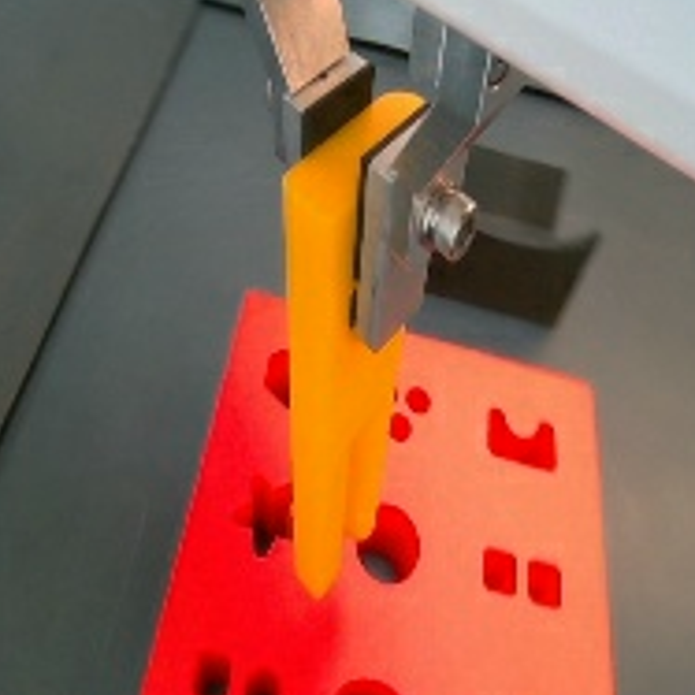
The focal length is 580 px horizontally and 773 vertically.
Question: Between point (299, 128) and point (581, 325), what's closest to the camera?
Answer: point (299, 128)

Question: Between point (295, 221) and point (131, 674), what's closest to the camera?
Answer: point (295, 221)

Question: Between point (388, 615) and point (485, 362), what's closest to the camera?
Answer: point (388, 615)

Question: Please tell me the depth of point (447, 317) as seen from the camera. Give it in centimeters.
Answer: 45.5 cm

